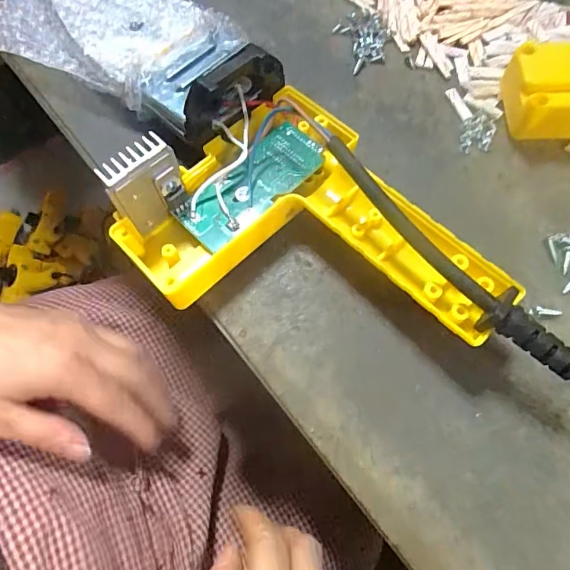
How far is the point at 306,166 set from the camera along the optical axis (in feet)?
0.728

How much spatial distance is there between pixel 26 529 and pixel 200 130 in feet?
0.739

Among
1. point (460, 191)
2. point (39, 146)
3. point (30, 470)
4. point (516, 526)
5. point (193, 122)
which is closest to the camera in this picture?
point (516, 526)

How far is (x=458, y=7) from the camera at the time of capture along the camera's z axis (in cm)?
27.9

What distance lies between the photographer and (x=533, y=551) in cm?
17.5

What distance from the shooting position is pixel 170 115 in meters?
0.223

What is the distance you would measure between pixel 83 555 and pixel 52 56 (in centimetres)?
27.7

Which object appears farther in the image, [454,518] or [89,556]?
[89,556]

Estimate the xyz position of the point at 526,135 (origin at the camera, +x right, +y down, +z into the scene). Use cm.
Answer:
(13.2, -8.1, 24.3)

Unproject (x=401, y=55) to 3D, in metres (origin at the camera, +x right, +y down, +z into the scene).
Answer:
(0.072, -0.142, 0.273)

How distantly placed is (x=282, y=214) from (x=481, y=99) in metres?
0.144

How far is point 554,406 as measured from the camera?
0.641 ft

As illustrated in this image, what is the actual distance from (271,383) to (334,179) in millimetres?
101

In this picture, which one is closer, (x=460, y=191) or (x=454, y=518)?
(x=454, y=518)

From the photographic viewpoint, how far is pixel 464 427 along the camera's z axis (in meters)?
0.193

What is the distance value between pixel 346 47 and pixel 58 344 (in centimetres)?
24.7

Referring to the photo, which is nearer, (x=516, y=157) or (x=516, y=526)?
(x=516, y=526)

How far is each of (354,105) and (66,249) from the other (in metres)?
0.884

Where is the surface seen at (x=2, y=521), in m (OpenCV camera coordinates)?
(-0.146, 0.122, 0.243)

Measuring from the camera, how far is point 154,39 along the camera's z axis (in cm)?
24.1

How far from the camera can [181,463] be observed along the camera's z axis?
0.347 meters

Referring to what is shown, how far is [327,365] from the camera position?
0.202 meters

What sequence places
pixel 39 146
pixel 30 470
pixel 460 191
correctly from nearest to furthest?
pixel 460 191 → pixel 30 470 → pixel 39 146
